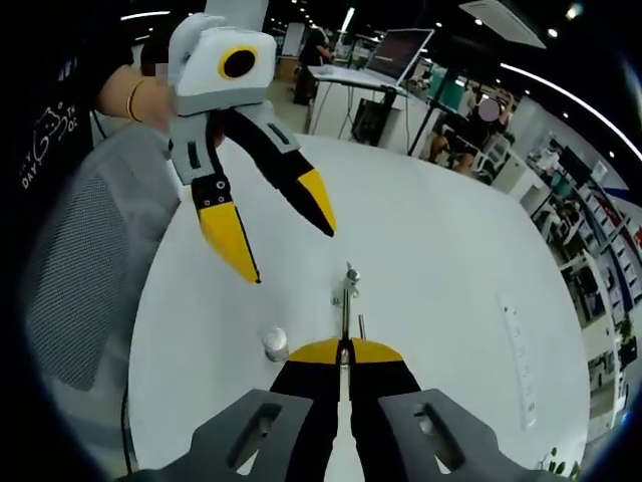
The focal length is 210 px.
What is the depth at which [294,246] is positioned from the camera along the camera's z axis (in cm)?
28.4

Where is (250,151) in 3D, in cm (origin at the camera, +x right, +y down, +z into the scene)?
(-6.8, -7.7, 15.2)

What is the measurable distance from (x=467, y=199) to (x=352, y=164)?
0.349 m

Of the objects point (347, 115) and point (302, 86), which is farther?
point (302, 86)

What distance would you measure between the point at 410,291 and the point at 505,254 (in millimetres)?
346

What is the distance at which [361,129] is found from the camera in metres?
2.126

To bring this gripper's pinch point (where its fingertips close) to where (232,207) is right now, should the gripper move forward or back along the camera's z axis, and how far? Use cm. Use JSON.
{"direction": "back", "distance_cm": 1.9}

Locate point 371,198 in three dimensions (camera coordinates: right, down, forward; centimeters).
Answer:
(7.1, -8.9, 39.0)

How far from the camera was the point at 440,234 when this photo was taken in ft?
1.235

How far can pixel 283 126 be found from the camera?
152mm

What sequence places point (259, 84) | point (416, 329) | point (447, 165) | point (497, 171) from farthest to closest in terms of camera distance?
point (497, 171) → point (447, 165) → point (416, 329) → point (259, 84)

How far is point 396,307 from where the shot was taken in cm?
26.0

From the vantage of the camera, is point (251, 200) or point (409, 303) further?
point (251, 200)

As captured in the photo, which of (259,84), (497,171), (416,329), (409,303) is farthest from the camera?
(497,171)

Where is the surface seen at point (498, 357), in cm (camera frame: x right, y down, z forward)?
(26.9, 18.3, 23.4)

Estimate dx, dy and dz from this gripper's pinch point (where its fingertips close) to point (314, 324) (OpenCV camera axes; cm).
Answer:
(-2.5, 2.6, 9.9)

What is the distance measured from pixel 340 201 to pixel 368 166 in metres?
0.164

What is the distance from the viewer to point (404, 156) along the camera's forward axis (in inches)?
22.20

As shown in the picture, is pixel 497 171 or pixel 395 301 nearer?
pixel 395 301

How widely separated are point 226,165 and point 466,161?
2.274 metres

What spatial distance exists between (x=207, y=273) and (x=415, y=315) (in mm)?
273

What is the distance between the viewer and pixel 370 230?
33.5cm

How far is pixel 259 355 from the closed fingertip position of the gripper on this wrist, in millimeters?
115

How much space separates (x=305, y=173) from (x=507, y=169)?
362.1 centimetres

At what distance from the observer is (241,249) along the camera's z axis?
0.105m

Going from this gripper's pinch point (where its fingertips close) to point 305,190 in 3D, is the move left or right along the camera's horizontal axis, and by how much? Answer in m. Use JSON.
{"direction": "left", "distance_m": 0.023}

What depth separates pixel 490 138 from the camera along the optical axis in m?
1.667
